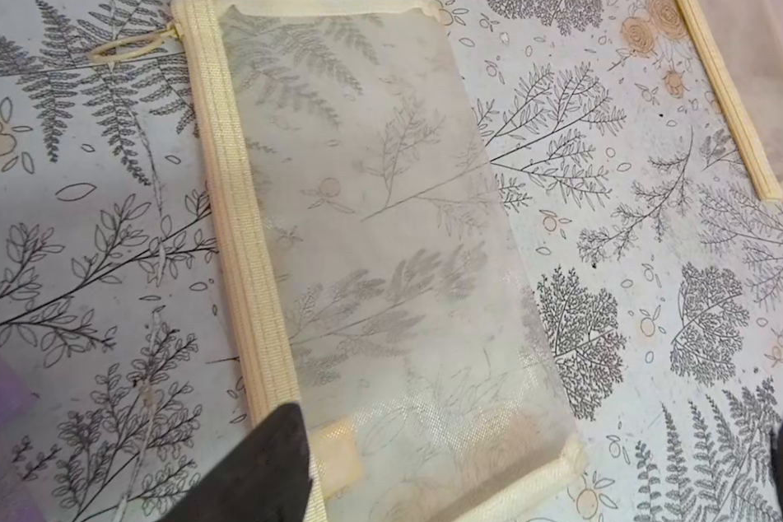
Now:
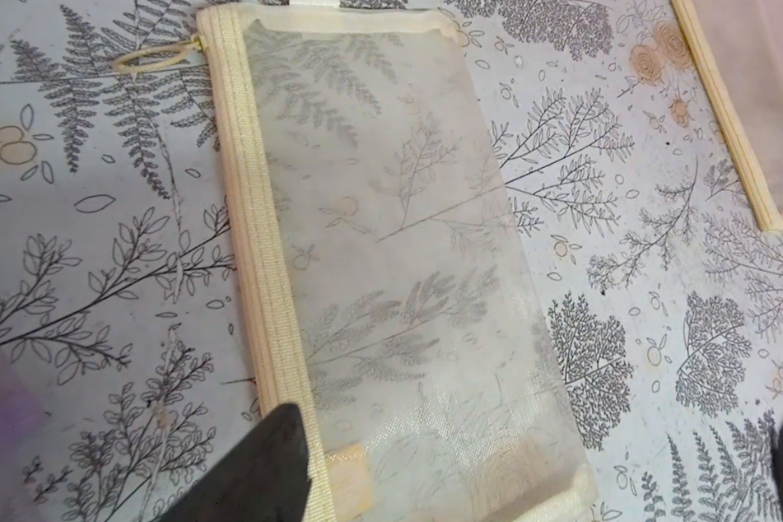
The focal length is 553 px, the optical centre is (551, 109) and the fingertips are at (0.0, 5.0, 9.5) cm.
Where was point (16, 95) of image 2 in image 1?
out of view
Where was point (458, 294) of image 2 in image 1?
[444, 271]
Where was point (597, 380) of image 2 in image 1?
[588, 352]
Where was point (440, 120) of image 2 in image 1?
[424, 99]
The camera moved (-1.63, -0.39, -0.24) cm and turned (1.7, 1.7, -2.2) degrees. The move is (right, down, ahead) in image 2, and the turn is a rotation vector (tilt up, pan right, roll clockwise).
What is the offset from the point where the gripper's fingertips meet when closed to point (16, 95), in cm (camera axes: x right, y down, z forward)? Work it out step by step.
Same point in image 1: out of view, so can't triangulate
Estimated depth ≈ 18.9 cm
Right of the camera = (x - centre x) * depth / focal length = (16 - 551) * 18.9 / 553 = -18.3 cm
Down from the camera = (y - centre y) * depth / focal length = (95 - 109) * 18.9 / 553 = -0.5 cm
Offset = (right, down, depth) - fingertips = (-18.3, -0.5, 18.9) - (0.0, 5.0, 9.5) = (-18.3, -5.5, 9.4) cm
Is that point where the fingertips would close? no
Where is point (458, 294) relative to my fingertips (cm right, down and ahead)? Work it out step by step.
Same point in image 1: (444, 271)
Lens distortion: small
Corrected for the turn = (444, 271) rotated by (-1.7, -1.7, 2.2) degrees = (419, 285)
Shift in x = 419 - 458 = -39 px
Pixels from centre = 419 - 551 = -132 px
Depth = (focal length * move right - pixels from centre * move ahead) / shift = (553 * (-1.63) - (-132) * (-0.24)) / (-39) = (-901.39 - 31.68) / (-39) = -933.07 / (-39) = 23.9 cm
Right of the camera ≈ -4.0 cm
Down from the camera ≈ 7.5 cm
Offset = (right, down, depth) - fingertips = (-4.0, 7.5, 23.9) - (0.0, 5.0, 9.5) = (-4.0, 2.5, 14.4) cm
Is that point where the fingertips would close? no
